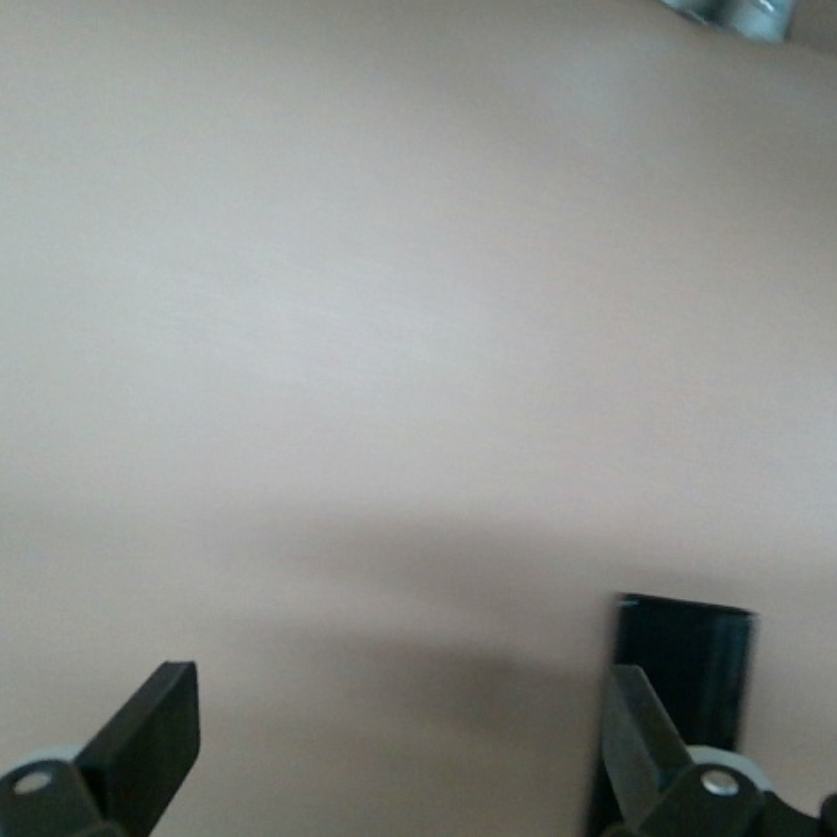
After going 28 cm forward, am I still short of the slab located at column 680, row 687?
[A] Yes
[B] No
B
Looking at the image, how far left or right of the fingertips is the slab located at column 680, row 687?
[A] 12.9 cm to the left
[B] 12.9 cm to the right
B
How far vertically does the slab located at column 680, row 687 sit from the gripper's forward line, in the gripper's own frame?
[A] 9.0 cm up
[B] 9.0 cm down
B
